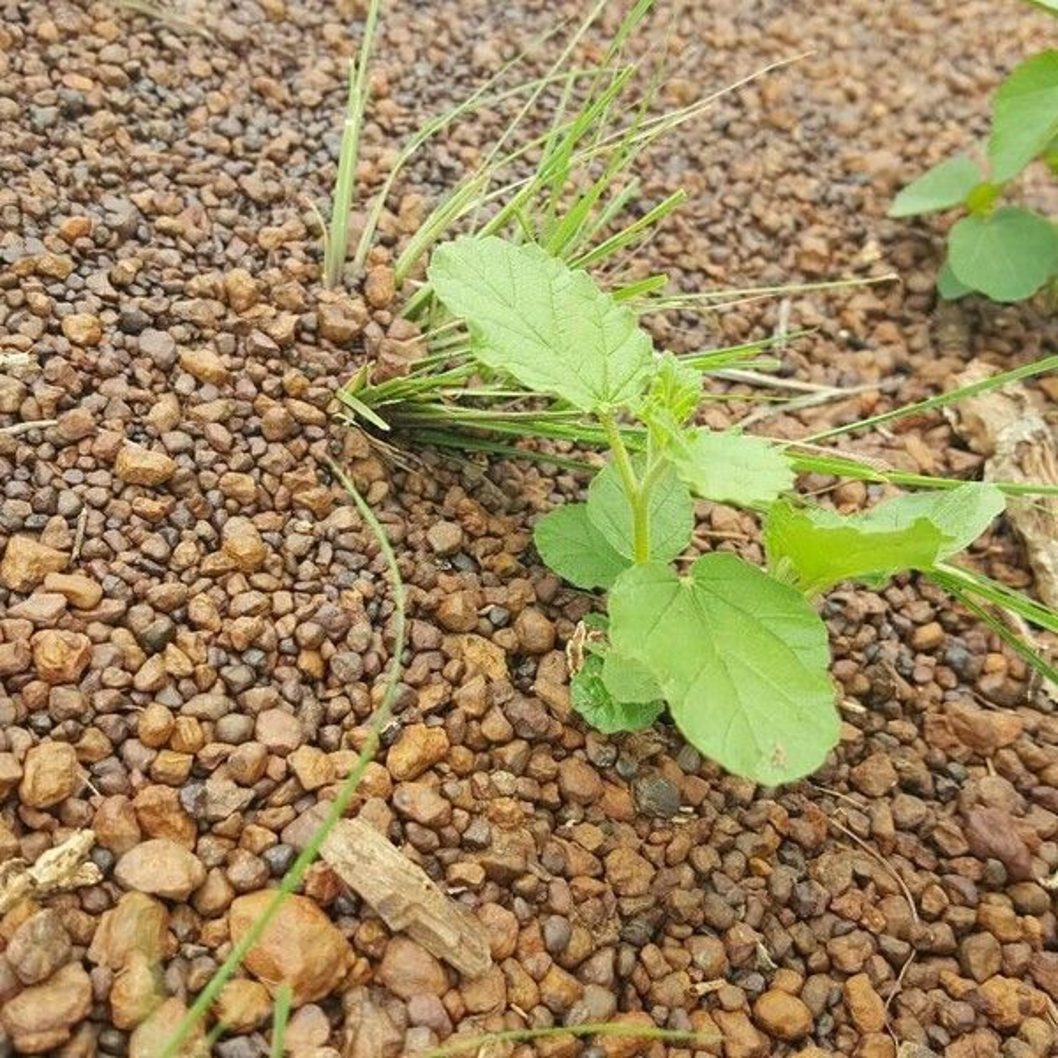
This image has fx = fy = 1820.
The physical length of the small stone at (293, 946) comes to roughly 0.019 m.
The physical length of the green foliage at (648, 524) comes to roughly 0.094 m.
The physical length of the round leaf at (732, 663) comes to roughly 0.039 m.
The physical length of the wood chip at (406, 896) comes to roughly 0.030 m.
